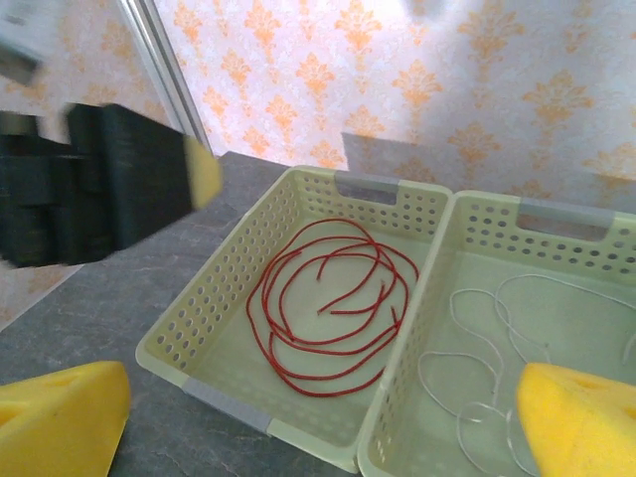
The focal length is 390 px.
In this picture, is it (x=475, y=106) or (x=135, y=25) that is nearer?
(x=475, y=106)

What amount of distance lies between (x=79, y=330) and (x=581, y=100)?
23.61 inches

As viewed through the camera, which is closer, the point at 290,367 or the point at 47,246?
the point at 47,246

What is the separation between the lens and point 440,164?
49.3 cm

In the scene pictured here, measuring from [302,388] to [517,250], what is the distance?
26.8 cm

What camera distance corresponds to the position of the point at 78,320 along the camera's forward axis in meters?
0.478

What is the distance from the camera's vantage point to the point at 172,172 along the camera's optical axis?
6.83 inches

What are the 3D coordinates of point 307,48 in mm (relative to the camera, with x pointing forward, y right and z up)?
(489, -18, 237)

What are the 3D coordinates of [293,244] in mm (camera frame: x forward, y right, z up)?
(507, -37, -13)

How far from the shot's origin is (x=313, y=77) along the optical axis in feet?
1.687

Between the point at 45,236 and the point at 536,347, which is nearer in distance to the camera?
the point at 45,236

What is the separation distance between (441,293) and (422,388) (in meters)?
0.107

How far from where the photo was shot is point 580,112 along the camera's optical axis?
1.215 ft

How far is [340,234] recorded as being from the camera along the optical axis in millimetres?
507

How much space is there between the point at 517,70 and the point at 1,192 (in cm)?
41.5

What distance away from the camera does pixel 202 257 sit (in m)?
0.525

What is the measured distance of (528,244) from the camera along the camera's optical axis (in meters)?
0.409
